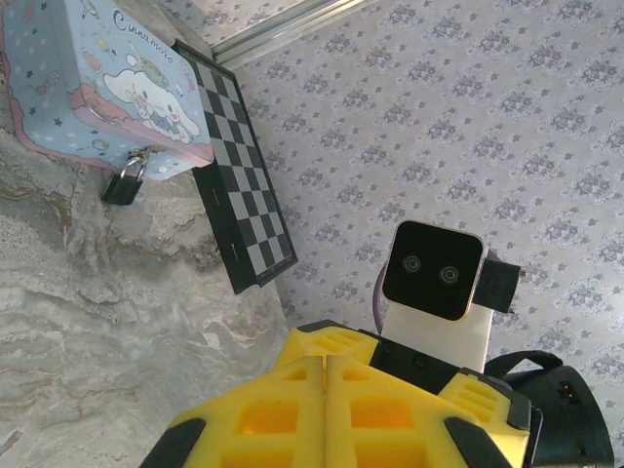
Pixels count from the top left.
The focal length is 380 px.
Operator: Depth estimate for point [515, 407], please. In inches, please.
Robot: 5.0 inches.
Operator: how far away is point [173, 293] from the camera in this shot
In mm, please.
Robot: 415 millimeters.
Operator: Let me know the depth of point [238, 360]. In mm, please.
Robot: 496 millimeters.
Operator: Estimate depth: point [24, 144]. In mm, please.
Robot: 300 millimeters.
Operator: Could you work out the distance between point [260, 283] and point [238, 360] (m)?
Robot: 0.105 meters.
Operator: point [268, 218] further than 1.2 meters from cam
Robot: No.
